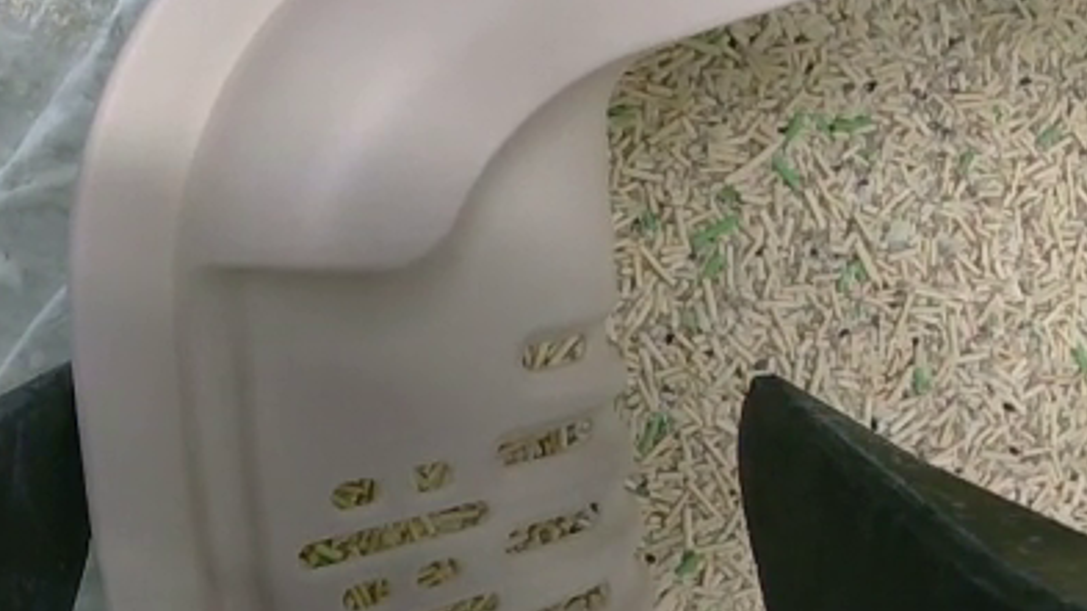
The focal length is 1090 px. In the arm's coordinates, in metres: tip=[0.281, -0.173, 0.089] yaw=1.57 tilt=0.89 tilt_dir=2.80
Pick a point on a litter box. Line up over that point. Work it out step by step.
Litter box: at (366, 521)
Spot straight below the gripper: (426, 392)
Offset right in the image ≈ -0.011 m
Offset up in the image ≈ -0.014 m
Image right, in the arm's axes = (cos(yaw), sin(yaw)) = (cos(1.57), sin(1.57)) = (0.001, 1.000)
Image up, in the arm's axes = (-sin(yaw), cos(yaw)) = (-1.000, 0.001)
Move = offset right × image right + offset up × image up = -0.011 × (0.001, 1.000) + (-0.014) × (-1.000, 0.001) = (0.014, -0.011) m
Goal = tip + move = (0.281, -0.173) + (0.014, -0.011) = (0.295, -0.184) m
Length of the move = √(0.014² + (-0.011)²) = 0.018 m
Already lined up (within 0.02 m)? 0.018 < 0.02, so yes
